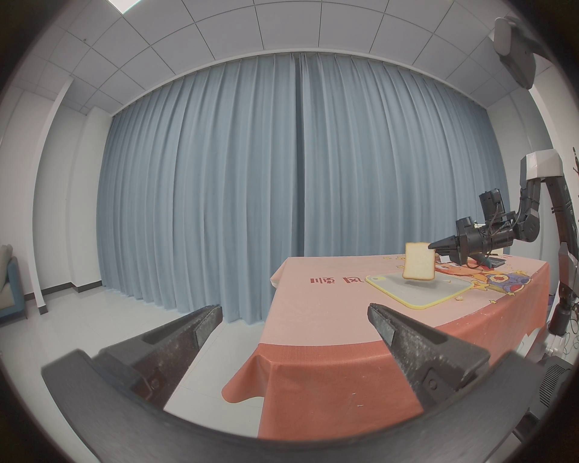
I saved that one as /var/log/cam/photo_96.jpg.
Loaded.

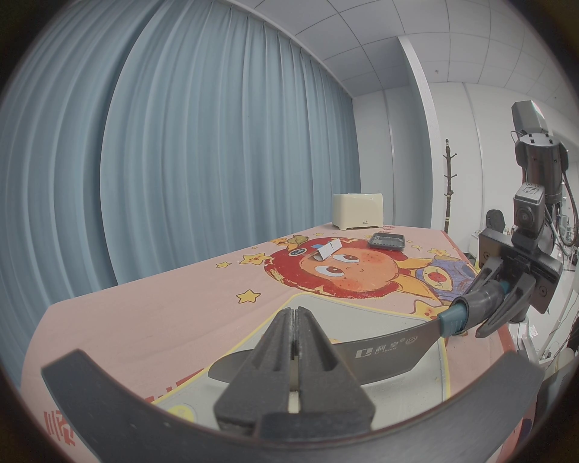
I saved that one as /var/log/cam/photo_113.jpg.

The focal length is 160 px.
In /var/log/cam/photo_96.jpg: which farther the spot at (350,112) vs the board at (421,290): The spot at (350,112)
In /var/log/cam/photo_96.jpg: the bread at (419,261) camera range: 30.1 cm
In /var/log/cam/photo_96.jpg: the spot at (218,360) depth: 82.5 cm
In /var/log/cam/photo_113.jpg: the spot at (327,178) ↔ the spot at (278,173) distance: 80.1 cm
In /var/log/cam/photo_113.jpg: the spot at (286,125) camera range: 120.7 cm
